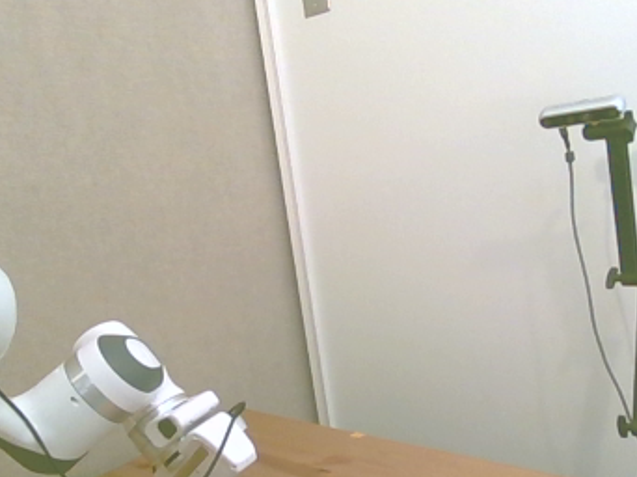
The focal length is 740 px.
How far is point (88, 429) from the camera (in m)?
0.813
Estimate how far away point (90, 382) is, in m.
0.800
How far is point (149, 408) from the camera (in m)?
0.886
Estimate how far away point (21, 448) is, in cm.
78.8
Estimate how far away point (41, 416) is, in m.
0.802
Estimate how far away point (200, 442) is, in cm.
86.6
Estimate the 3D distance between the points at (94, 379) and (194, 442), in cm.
14.0
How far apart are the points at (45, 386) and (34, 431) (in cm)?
5.1
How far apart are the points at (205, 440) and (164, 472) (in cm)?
13.5
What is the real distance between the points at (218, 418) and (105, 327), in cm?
18.8
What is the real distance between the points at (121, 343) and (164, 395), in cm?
10.2
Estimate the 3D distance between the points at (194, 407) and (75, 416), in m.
0.131
